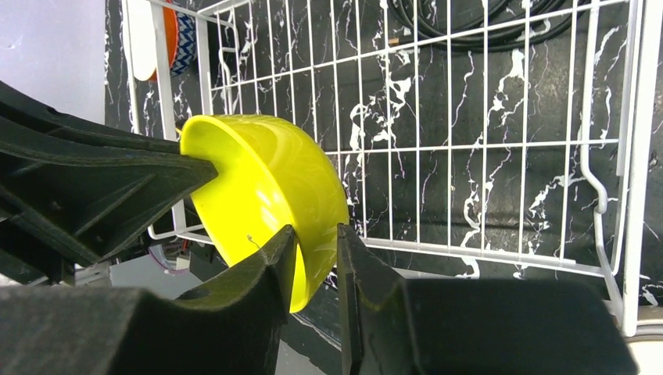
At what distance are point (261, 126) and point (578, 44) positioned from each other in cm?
24.7

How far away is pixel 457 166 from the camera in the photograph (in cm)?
31.0

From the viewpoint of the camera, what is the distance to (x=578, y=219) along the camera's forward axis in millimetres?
264

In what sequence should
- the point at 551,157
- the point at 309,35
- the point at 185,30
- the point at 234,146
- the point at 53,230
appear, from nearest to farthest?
the point at 53,230 → the point at 234,146 → the point at 551,157 → the point at 309,35 → the point at 185,30

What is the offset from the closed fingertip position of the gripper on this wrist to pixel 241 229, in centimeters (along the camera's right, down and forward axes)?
(-5.2, 0.8, 7.5)

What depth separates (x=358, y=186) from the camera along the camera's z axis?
372mm

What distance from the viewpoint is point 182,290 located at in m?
0.607

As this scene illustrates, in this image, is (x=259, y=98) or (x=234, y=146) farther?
(x=259, y=98)

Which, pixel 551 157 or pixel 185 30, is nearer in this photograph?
pixel 551 157

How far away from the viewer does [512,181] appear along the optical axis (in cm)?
28.7

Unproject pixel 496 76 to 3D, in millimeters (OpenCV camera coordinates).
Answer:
(138, -95, 281)

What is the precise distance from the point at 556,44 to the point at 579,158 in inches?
3.50

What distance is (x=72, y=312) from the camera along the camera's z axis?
0.032 metres

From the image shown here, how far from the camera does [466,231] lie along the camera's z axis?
0.314 meters

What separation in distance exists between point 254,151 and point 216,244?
104 mm

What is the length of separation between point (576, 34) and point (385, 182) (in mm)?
195

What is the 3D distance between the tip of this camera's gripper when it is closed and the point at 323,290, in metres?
0.295

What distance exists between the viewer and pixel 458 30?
0.292m

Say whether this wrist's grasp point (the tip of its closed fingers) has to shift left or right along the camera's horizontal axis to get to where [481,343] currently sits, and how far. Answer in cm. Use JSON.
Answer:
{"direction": "right", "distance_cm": 2.1}

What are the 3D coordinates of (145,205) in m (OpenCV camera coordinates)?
(-0.107, 0.009, 0.193)

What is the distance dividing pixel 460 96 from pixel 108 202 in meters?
0.277

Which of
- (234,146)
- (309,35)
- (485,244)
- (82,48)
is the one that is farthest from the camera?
(82,48)

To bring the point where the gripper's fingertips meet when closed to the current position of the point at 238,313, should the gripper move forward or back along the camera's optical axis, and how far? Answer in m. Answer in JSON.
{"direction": "back", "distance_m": 0.081}

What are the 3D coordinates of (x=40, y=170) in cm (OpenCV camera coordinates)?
(-13.2, -0.9, 15.1)

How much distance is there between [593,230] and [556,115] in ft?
0.309

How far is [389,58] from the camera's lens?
1.085ft

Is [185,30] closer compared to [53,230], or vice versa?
[53,230]
